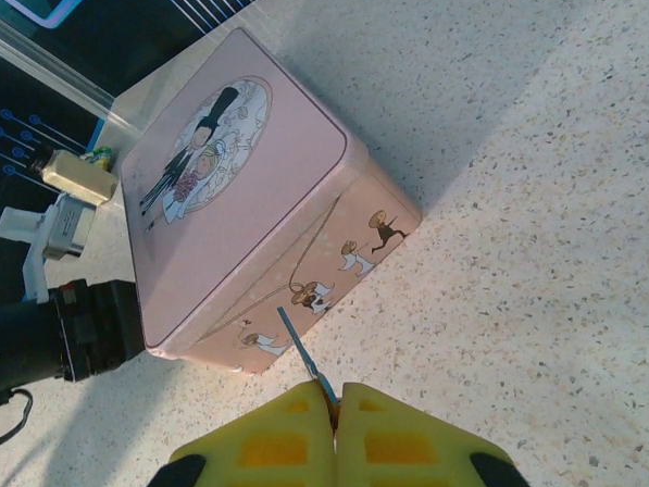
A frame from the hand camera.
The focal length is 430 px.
Roughly how far is the point at (604,456) from the point at (363,359) in the actual scene? Use a full sentence.
A straight line from the point at (604,456) to the point at (363,359) would be 130 millimeters long.
If you stretched a string from the point at (0,146) straight to the point at (327,11), how long would it be? Use a full sentence.
The real-world distance between the point at (0,146) and the point at (327,11) is approximately 635 millimeters.
The point at (522,447) — depth? Use a full sentence.
The estimated depth of the point at (522,447) from the camera is 192 millimeters.
Distance from camera: which is greater, the point at (604,456) or the point at (98,152)? Use a full sentence.
Between the point at (604,456) and the point at (98,152), the more distant from the lens is the point at (98,152).
Is the point at (281,448) less than 100 millimeters out from the lens? (Y/N)
Y
